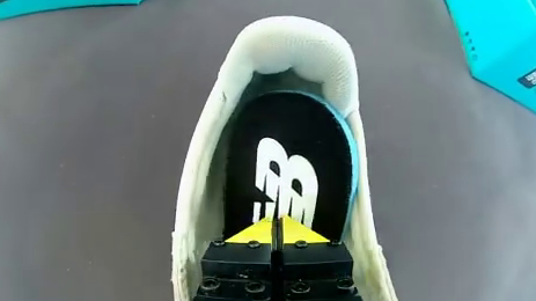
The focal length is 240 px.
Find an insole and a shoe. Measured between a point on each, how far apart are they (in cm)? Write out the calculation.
Insole: pixel (291, 160), depth ≈ 9.6 cm
Shoe: pixel (278, 138), depth ≈ 9.5 cm
Gap across the image ≈ 1.0 cm
Depth gap = 9.6 − 9.5 = 0.1 cm
Total distance = √(gap across the image² + depth gap²) = √(1.0² + 0.1²) = 1.0 cm
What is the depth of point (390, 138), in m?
0.201
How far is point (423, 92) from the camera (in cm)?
22.4
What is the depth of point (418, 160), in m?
0.200
